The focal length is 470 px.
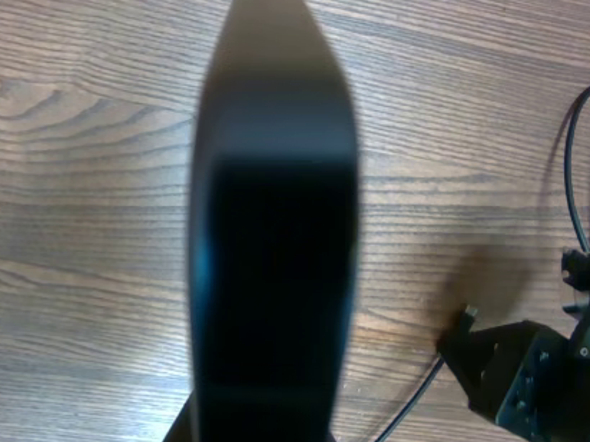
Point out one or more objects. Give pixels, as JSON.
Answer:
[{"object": "phone", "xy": [274, 249]}]

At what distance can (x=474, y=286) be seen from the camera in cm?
39.9

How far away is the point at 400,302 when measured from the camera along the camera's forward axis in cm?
38.2

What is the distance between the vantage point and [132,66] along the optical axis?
312 mm

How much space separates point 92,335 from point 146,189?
0.114 metres

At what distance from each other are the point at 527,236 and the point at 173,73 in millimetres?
309

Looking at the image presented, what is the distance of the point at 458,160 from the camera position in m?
0.384

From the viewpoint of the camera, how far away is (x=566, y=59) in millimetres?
401

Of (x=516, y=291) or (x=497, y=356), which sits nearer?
(x=497, y=356)

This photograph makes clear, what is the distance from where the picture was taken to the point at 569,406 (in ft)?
0.917

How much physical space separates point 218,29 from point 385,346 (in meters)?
0.273

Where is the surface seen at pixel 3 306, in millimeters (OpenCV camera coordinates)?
(-205, 60, 300)

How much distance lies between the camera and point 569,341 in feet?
1.007

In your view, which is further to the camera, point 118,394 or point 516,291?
point 516,291

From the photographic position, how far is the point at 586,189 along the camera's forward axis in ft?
1.369

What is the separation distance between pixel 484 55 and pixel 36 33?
12.92 inches

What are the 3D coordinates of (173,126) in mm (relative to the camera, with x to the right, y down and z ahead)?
(-86, -67, 323)

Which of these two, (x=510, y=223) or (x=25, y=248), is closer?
(x=25, y=248)
